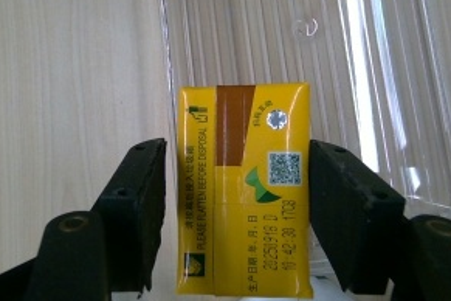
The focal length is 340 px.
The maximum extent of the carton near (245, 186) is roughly 5.3 centimeters.
